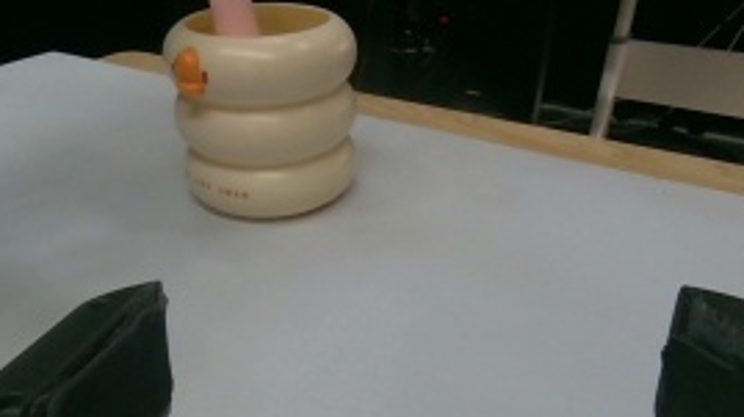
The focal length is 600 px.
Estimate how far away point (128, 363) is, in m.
0.078
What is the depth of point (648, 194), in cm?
36.2
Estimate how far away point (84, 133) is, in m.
0.450
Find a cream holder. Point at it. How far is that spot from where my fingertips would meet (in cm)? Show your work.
Where the fingertips would meet: pixel (400, 318), depth ≈ 11.2 cm
Cream holder: pixel (266, 95), depth ≈ 29.5 cm
Forward = object depth − fingertip depth = 29.5 − 11.2 = 18.3 cm
Right of the fingertips ≈ -5.1 cm
Down from the fingertips ≈ -9.9 cm
Total distance = √(forward² + right² + down²) = √(18.3² + (-5.1)² + (-9.9)²) = 21.4 cm
